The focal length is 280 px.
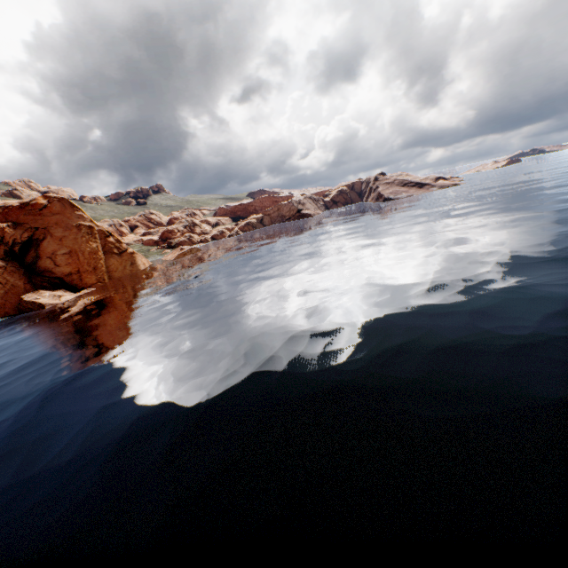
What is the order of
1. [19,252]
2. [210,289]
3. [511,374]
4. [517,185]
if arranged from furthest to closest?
[517,185]
[19,252]
[210,289]
[511,374]

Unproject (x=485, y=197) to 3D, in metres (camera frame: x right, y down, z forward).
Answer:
(41.43, -17.83, 58.53)

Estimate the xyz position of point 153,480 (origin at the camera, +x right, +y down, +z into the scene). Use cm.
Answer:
(-462, 699, 1009)

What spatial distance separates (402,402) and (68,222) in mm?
68179

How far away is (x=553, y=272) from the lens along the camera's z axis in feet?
62.0

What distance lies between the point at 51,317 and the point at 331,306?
132ft

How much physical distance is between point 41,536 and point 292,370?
1054 cm

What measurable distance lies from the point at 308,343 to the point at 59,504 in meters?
12.4

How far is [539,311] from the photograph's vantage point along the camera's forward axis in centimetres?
1488

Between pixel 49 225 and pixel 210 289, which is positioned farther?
pixel 49 225

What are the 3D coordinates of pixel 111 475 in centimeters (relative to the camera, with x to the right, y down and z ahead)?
(-653, 723, 1074)

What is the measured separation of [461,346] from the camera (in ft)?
44.5

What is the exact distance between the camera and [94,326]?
100 ft

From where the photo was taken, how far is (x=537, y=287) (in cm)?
1738

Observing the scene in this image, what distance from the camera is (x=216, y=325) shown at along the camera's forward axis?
2309 cm

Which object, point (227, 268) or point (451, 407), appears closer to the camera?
point (451, 407)

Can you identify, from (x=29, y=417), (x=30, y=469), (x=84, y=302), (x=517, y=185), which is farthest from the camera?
(x=517, y=185)

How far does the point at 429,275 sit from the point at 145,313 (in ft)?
93.0

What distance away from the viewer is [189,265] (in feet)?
188

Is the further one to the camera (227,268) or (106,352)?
(227,268)

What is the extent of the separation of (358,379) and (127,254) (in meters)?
66.6

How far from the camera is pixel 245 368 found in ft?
51.9

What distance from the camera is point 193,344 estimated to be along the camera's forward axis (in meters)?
20.4
